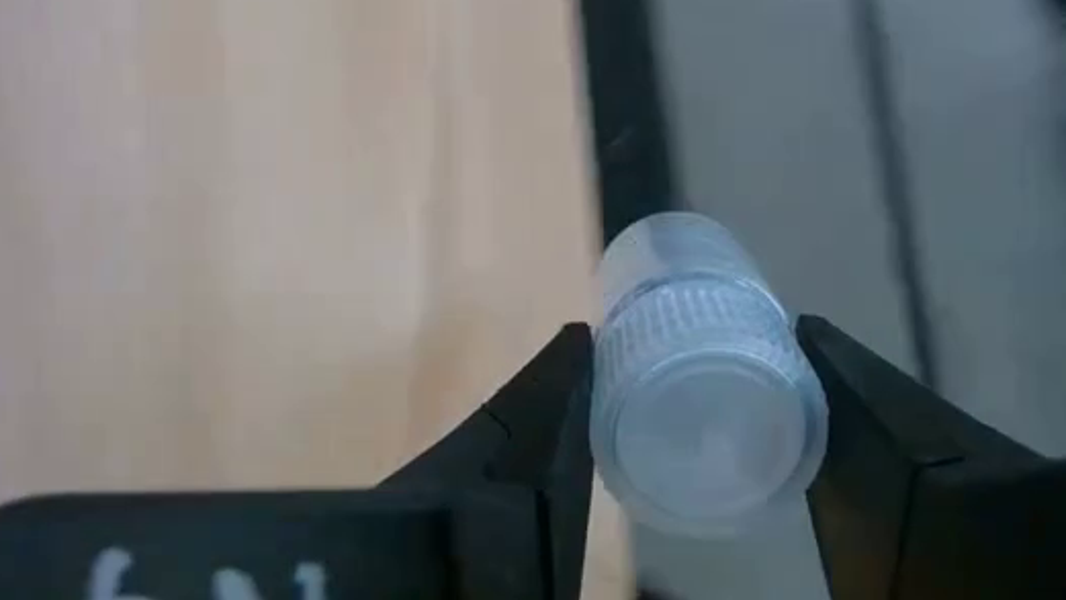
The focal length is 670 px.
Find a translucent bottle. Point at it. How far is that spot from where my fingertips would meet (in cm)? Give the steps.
Where the fingertips would meet: at (674, 352), depth ~ 10.9 cm
Translucent bottle: at (711, 402), depth ~ 8.3 cm
Forward = object depth - fingertip depth = 8.3 - 10.9 = -2.6 cm
Right of the fingertips ~ 0.2 cm
Down from the fingertips ~ 0.2 cm
Total distance = sqrt(forward**2 + right**2 + down**2) = sqrt((-2.6)**2 + 0.2**2 + 0.2**2) = 2.6 cm
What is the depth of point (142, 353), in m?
0.17
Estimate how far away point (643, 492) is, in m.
0.09
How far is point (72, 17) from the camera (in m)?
0.17
